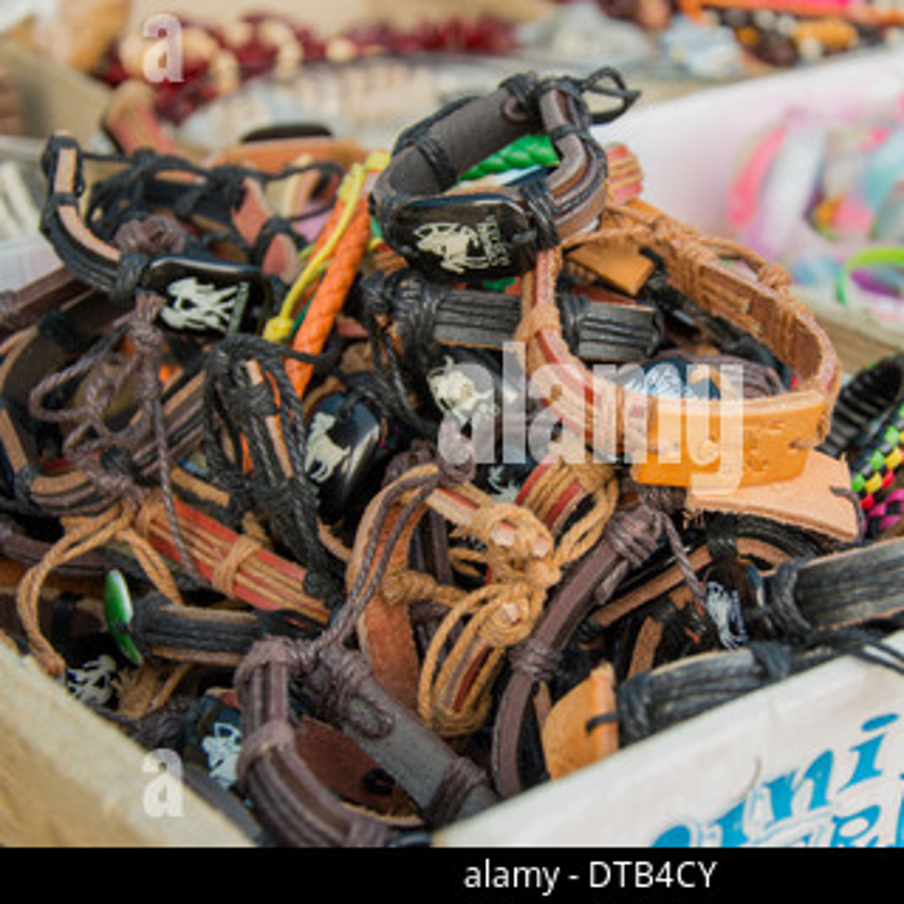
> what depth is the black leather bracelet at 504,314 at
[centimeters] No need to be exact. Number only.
38
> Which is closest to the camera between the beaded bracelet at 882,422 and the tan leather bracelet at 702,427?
tan leather bracelet
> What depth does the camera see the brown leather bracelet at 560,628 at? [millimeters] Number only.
355
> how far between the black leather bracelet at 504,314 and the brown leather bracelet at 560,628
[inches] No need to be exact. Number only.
3
